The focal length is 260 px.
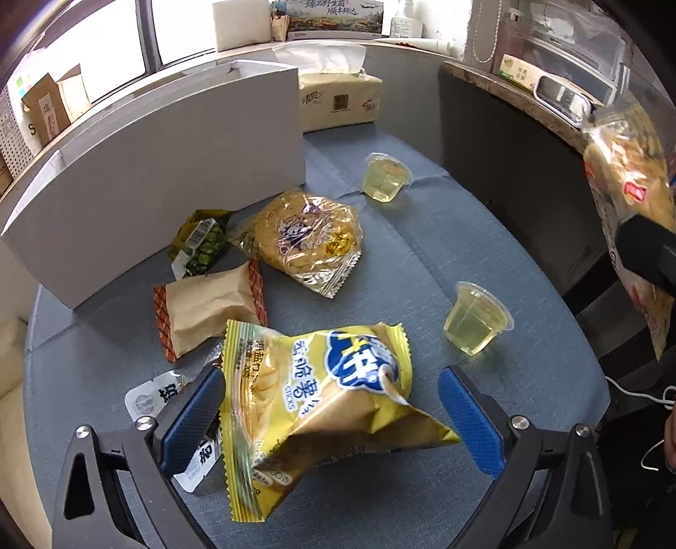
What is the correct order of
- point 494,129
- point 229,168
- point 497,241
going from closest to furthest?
point 229,168, point 497,241, point 494,129

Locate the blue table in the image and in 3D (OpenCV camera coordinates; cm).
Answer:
[422, 237], at (7.5, -4.7, 20.6)

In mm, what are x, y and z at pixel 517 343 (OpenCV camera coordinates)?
(138, 37, 156)

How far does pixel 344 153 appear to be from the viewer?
276 mm

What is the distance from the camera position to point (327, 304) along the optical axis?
0.172 metres

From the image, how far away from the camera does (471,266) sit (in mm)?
191

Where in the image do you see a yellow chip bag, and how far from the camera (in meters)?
[313, 397], 0.090 meters

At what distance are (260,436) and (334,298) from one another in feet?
0.344

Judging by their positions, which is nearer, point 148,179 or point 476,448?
point 476,448

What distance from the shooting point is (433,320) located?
166 millimetres

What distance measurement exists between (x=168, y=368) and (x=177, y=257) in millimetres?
82

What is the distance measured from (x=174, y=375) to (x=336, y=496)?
11.9cm

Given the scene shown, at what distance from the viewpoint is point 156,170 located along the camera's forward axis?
0.143 m

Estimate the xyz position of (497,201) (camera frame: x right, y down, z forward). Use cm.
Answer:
(77.8, -43.3, 99.7)

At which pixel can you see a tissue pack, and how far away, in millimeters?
(338, 97), 278 millimeters

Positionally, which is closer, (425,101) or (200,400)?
(200,400)

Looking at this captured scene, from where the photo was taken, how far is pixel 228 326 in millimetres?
138

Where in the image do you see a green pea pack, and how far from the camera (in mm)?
[203,244], 161 mm

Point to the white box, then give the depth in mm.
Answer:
(161, 164), 143 mm

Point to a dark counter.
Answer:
(528,106)

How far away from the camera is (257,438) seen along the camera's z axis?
9.0 centimetres

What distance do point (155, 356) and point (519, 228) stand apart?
4.392 ft

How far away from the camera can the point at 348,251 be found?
0.177m
